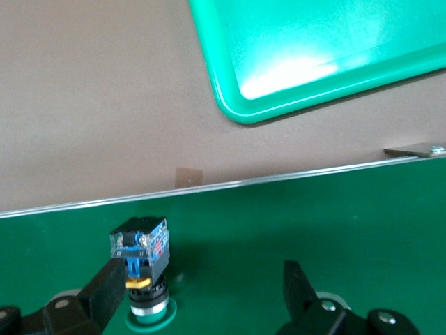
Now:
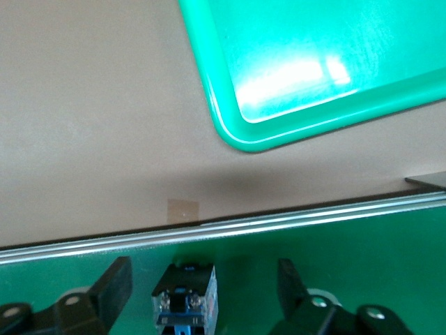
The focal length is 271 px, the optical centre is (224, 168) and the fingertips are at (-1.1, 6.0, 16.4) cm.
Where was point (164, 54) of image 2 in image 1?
[174, 40]
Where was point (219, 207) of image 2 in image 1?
[220, 175]
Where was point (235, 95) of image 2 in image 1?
[235, 75]
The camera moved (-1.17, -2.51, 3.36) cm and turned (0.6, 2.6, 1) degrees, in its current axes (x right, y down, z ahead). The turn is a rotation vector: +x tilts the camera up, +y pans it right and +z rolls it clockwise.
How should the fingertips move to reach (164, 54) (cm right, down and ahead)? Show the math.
In image 1: (174, 40)
Lens distortion: small
With the camera's turn undone = (174, 40) rotated by (-0.6, -2.6, -1) degrees = (159, 43)
Disparity in y = 43 - 54 = -11 px
Pixels from centre = 43 - 168 = -125 px
Depth = (focal length × move down - pixels from centre × move ahead) / disparity = (271 × (-2.51) - (-125) × 3.36) / (-11) = (-680.21 - (-420)) / (-11) = -260.21 / (-11) = 23.7 cm
Right of the camera ≈ -5.3 cm
Down from the camera ≈ -10.1 cm
Offset = (right, down, depth) - fingertips = (-5.3, -10.1, 23.7) - (-1.1, 6.0, 16.4) = (-4.2, -16.1, 7.3) cm
Between the fingers? no
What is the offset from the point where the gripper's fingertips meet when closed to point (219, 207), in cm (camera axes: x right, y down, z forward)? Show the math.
In image 1: (220, 175)
Lens distortion: small
With the camera's turn undone = (220, 175) rotated by (-0.6, -2.6, -1) degrees = (208, 178)
Disparity in y = 178 - 207 = -29 px
Pixels from centre = 178 - 168 = 10 px
Depth = (focal length × move down - pixels from centre × move ahead) / disparity = (271 × (-2.51) - 10 × 3.36) / (-29) = (-680.21 - 33.6) / (-29) = -713.81 / (-29) = 24.6 cm
Right of the camera = (x - centre x) × depth / focal length = (219 - 224) × 24.6 / 271 = -0.5 cm
Down from the camera = (y - centre y) × depth / focal length = (207 - 168) × 24.6 / 271 = 3.5 cm
Offset = (right, down, depth) - fingertips = (-0.5, 3.5, 24.6) - (-1.1, 6.0, 16.4) = (0.6, -2.5, 8.2) cm
Between the fingers? no
